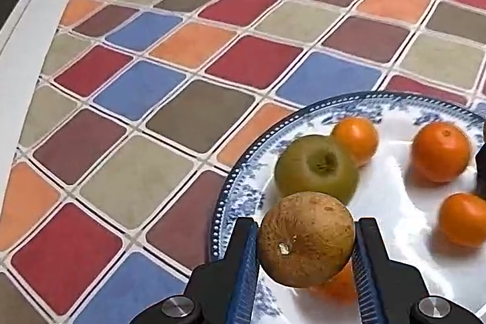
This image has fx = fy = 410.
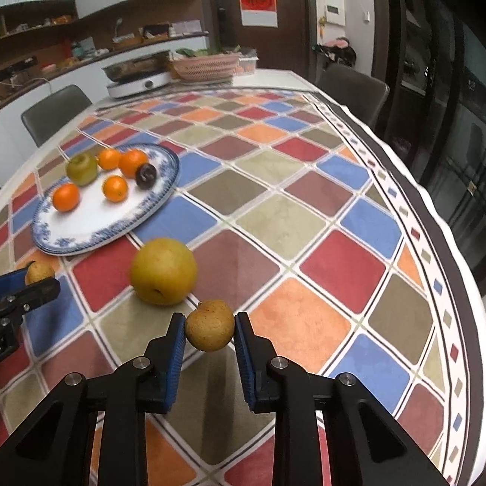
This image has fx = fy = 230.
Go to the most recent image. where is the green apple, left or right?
Left

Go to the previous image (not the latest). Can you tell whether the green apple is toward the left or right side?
Right

